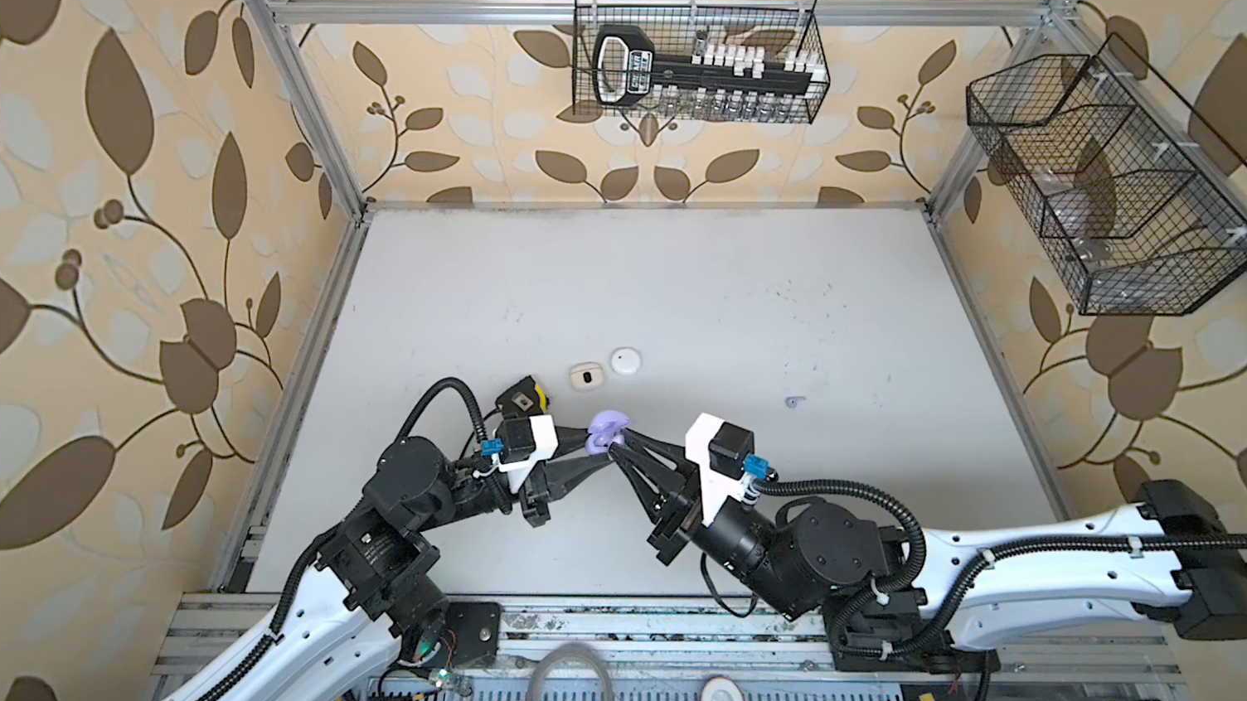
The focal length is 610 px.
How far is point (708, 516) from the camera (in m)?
0.501
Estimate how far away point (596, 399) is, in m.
0.960
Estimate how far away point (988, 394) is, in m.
0.971
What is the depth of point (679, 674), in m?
0.729
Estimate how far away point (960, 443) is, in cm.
91.1
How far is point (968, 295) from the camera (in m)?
1.145
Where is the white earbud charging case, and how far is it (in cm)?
(626, 360), 98.4 cm
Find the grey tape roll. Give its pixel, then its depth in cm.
(574, 652), 69.8 cm
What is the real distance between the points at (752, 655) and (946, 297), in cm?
69.5
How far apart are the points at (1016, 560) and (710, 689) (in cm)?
40.1
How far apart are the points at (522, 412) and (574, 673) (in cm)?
33.7
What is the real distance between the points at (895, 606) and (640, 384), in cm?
53.4
